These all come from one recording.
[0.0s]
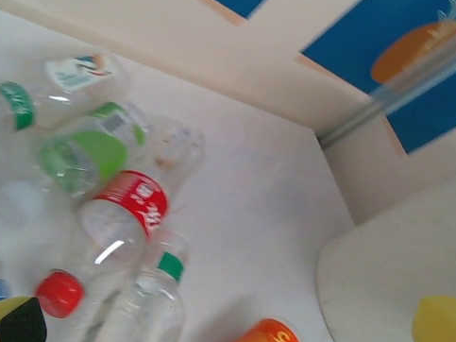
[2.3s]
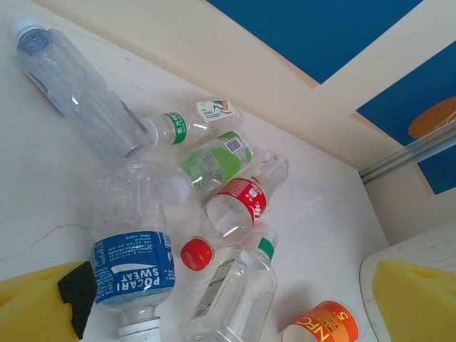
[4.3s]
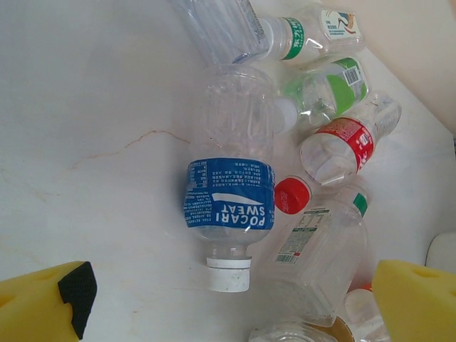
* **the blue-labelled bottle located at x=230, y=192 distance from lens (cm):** 18.2
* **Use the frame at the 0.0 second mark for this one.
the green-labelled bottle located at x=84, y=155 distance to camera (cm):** 29.9
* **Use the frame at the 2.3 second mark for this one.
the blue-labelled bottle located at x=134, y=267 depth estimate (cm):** 21.3
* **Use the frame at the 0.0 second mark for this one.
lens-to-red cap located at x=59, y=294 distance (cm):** 24.3
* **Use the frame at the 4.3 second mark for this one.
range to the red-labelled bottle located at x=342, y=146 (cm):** 26.6
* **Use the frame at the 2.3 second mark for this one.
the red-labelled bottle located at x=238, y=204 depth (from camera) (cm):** 32.2
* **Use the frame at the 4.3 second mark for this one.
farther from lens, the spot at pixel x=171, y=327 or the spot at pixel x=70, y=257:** spot at pixel x=171, y=327
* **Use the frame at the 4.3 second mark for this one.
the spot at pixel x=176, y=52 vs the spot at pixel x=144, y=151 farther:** spot at pixel x=176, y=52
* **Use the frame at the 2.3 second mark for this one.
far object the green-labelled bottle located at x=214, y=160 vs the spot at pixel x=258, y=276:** green-labelled bottle located at x=214, y=160
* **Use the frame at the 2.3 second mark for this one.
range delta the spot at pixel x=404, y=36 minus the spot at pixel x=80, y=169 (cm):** 18.0
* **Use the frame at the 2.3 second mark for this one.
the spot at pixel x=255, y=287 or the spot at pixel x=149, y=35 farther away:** spot at pixel x=149, y=35
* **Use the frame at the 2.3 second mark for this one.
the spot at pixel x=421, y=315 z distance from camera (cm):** 7.2
